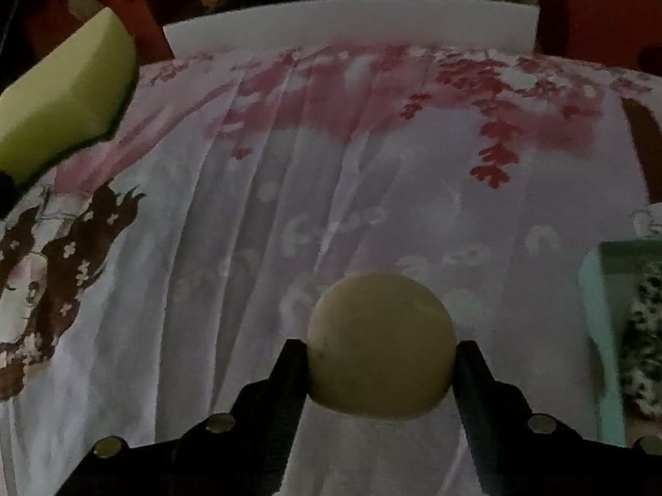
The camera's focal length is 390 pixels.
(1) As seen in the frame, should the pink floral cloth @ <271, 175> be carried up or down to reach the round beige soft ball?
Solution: Down
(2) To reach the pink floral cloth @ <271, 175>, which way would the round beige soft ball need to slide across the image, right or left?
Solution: Left
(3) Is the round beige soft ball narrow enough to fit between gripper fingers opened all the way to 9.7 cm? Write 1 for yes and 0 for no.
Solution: 1
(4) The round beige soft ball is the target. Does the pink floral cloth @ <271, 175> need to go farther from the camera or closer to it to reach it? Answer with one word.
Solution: Closer
